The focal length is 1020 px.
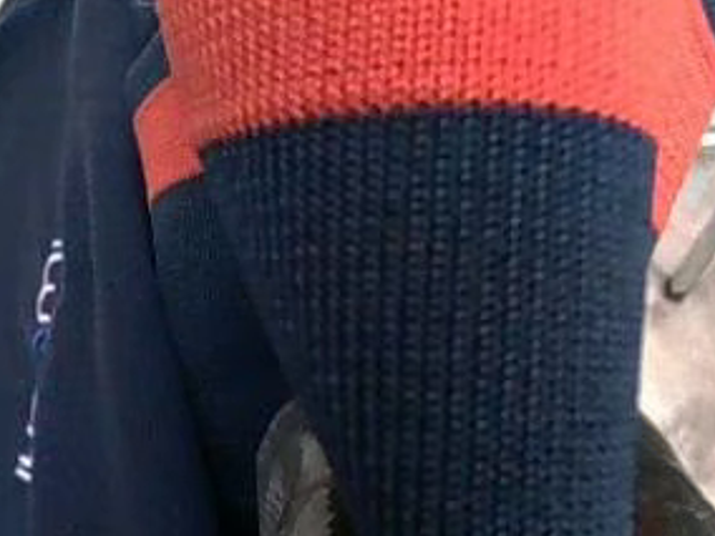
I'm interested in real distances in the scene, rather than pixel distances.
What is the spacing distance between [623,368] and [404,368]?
0.013 meters

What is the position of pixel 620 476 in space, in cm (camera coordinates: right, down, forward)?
(1.5, 1.2, 6.0)

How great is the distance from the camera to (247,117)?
66mm

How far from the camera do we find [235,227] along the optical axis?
6.7cm

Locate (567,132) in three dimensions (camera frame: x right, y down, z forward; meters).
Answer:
(0.012, -0.008, 0.062)

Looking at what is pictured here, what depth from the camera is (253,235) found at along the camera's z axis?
6.6cm

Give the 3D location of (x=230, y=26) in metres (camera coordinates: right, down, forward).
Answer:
(-0.008, -0.015, 0.067)

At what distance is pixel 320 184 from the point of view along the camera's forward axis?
0.063 m

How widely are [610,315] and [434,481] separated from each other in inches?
0.57

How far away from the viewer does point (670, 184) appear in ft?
0.228

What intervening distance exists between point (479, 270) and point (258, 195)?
0.016m

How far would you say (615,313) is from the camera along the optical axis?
61 millimetres

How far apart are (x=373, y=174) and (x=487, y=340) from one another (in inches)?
0.47

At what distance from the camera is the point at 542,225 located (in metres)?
0.060

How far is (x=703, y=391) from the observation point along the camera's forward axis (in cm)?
119.7

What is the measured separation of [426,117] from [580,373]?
0.017 m

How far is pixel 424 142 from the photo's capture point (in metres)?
0.061
